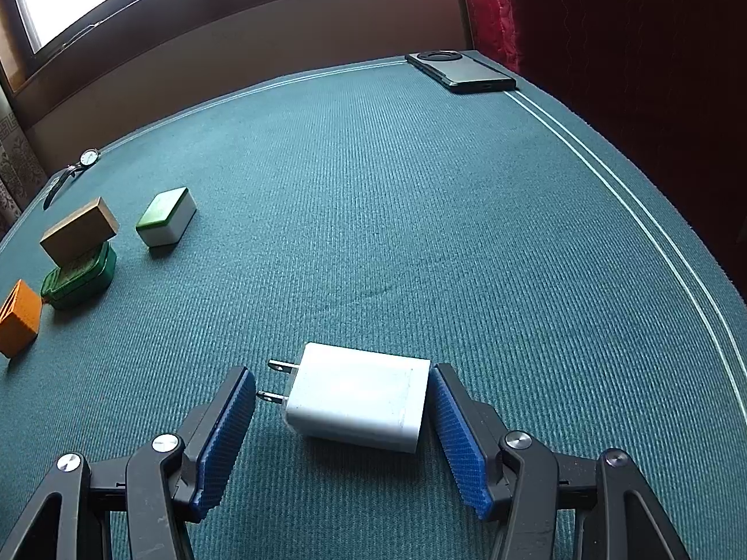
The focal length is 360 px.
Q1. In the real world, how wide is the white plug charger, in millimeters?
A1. 30 mm

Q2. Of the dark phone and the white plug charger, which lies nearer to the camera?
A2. The white plug charger

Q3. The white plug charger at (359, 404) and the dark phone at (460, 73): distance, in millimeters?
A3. 356 mm

